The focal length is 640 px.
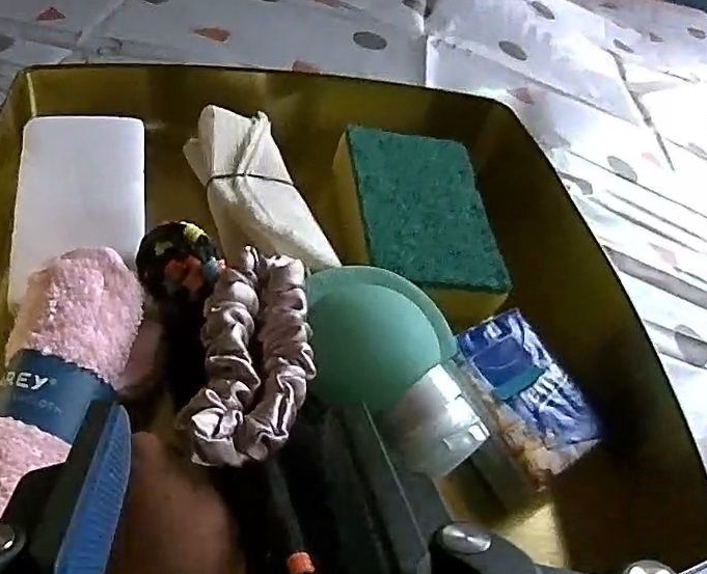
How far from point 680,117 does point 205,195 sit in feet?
1.745

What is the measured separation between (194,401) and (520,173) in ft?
0.785

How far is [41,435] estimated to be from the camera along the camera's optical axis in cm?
17.3

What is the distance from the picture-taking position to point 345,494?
0.096 meters

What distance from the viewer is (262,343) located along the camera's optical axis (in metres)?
0.214

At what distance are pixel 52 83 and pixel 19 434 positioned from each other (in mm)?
198

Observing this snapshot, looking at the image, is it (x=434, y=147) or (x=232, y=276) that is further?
(x=434, y=147)

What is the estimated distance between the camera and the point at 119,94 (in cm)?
30.6

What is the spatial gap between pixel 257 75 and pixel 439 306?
150 millimetres

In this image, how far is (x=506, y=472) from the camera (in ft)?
0.785

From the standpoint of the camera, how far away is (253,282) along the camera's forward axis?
0.223 m

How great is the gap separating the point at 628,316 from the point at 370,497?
217mm

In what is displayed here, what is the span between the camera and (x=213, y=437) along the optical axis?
172 mm

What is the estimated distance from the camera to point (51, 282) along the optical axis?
0.206 metres

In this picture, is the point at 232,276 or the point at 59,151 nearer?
the point at 232,276

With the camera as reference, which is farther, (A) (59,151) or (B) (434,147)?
(B) (434,147)

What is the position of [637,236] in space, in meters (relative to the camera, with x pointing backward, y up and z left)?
(-0.413, 0.032, -0.200)

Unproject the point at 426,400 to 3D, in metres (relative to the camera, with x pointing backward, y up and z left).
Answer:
(-0.226, -0.040, -0.027)

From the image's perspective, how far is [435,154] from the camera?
331 millimetres

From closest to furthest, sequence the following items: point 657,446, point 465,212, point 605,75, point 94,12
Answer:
1. point 657,446
2. point 465,212
3. point 94,12
4. point 605,75

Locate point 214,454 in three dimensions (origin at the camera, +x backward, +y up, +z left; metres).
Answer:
(-0.173, -0.047, 0.038)

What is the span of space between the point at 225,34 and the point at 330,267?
258 mm

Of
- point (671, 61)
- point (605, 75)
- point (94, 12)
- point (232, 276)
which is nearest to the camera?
point (232, 276)
